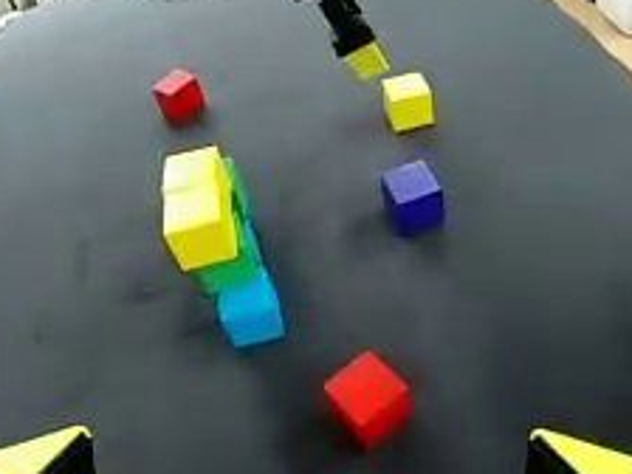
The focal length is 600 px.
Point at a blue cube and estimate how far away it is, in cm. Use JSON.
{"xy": [252, 320], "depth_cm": 32.5}
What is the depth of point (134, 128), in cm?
52.1
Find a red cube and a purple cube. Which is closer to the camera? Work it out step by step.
Red cube: pixel (371, 393), depth ≈ 27.5 cm
Purple cube: pixel (413, 193), depth ≈ 35.7 cm
Compare the depths: 27.5 < 35.7
Answer: red cube
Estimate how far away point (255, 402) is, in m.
0.32
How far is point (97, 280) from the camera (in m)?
0.40
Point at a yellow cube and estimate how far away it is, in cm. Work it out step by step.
Location: (201, 235)
Edges: (190, 188), (211, 264)
Size in the image = sqrt((211 - 190)^2 + (264 - 188)^2) = 79 px
Physical size ≈ 4.1 cm
Depth = focal length * physical size / size in the image = 600 * 4.1 / 79 = 31.1 cm
